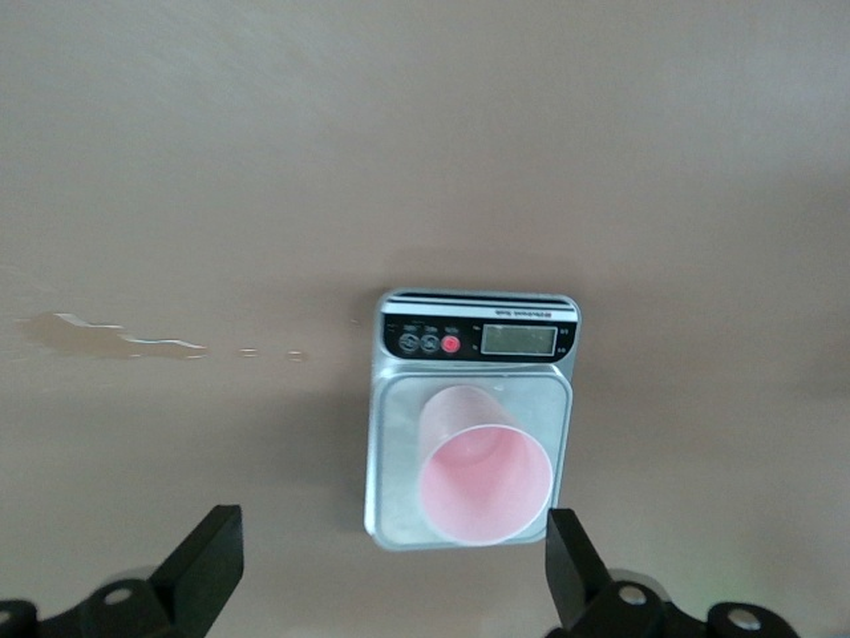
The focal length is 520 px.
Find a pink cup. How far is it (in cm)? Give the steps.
Pixel: (485, 477)
Opposite edges: (484, 544), (487, 394)
Span in pixels = √((487 - 484)² + (544 - 394)²) = 150 px
Actual span ≈ 9.9 cm
Distance from the camera = focal length × actual span / span in pixels = 520 × 9.9 / 150 = 34.3 cm
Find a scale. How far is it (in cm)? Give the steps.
Pixel: (470, 366)
Opposite edges: (465, 545), (478, 291)
Span in pixels = √((478 - 465)² + (545 - 291)²) = 254 px
Actual span ≈ 16.7 cm
Distance from the camera = focal length × actual span / span in pixels = 520 × 16.7 / 254 = 34.2 cm
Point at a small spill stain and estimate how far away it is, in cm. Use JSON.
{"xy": [60, 331], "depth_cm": 33.4}
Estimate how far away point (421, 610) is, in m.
0.455
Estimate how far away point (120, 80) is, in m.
0.295
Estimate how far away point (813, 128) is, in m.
0.365
